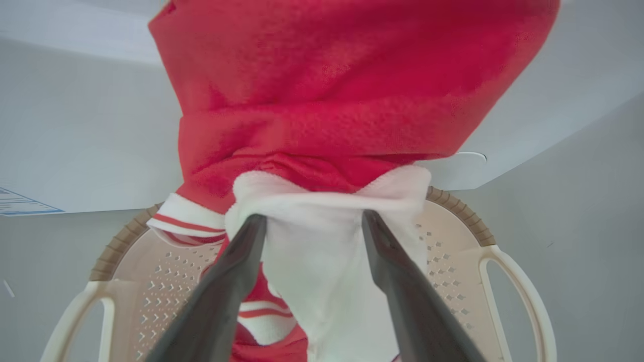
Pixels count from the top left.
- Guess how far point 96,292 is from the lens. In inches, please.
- About 6.4 inches from the camera.
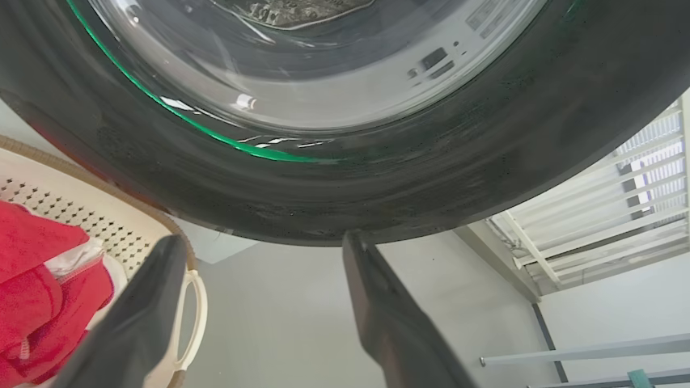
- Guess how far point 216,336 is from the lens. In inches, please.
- About 24.8 inches from the camera.
